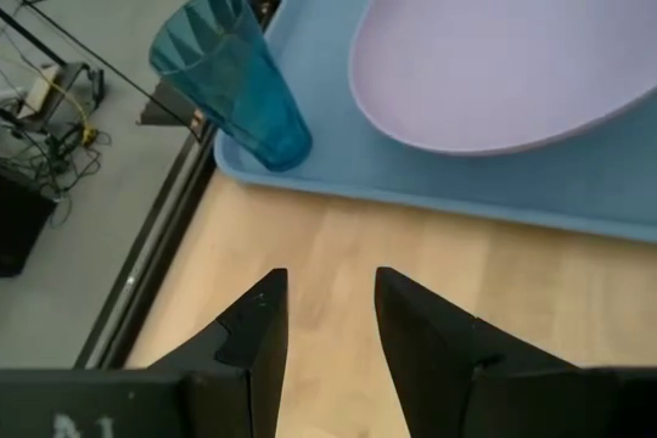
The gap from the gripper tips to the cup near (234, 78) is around 9.5 inches.
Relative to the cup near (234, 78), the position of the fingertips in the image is lower.
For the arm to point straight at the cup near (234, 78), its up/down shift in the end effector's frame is 2.2 inches up.
